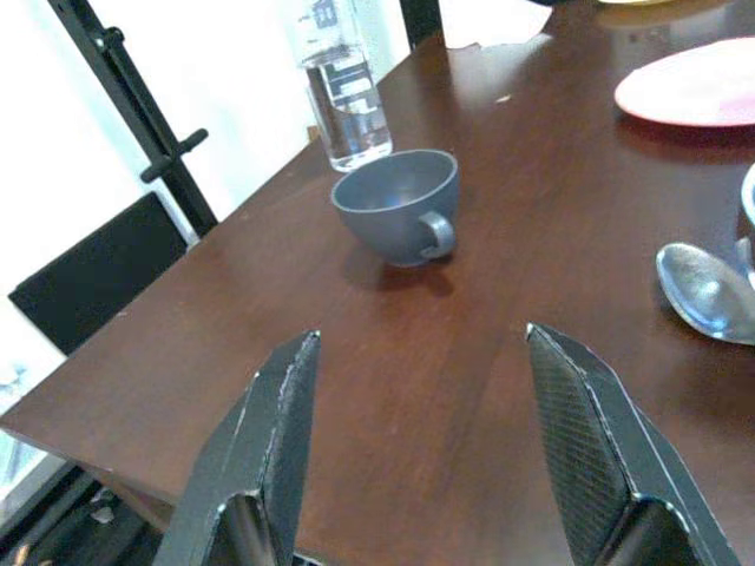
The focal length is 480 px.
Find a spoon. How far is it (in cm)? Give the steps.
Location: (707, 294)
Edge pixels: (688, 323), (729, 266)
Apparent size = √((729 - 688)² + (323 - 266)²) = 70 px
Real size ≈ 3.7 cm
Depth = focal length · real size / apparent size = 480 · 3.7 / 70 = 25.4 cm
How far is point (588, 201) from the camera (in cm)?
37.4
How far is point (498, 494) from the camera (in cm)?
21.6
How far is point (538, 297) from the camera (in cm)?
30.6
